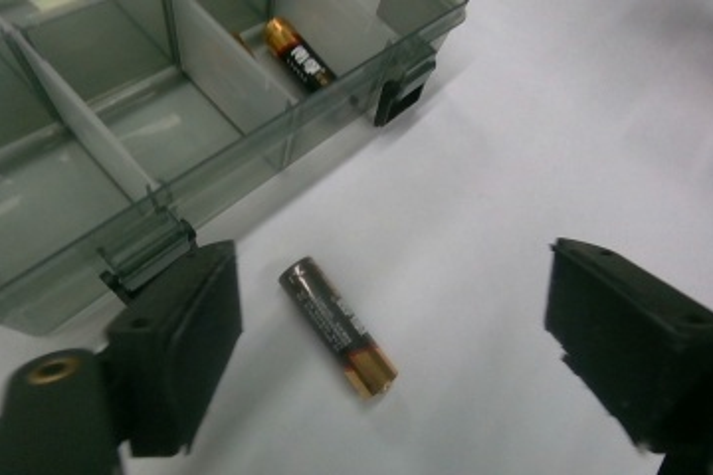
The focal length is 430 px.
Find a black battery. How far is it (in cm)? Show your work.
Position in the image: (335, 325)
Opposite edges: (293, 266), (383, 392)
Size in the image = sqrt((383 - 293)**2 + (392 - 266)**2) = 155 px
True size ~ 4.9 cm
Depth = focal length * true size / size in the image = 430 * 4.9 / 155 = 13.6 cm
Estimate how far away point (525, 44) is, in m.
0.24
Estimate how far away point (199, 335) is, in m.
0.07
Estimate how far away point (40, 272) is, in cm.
9.7
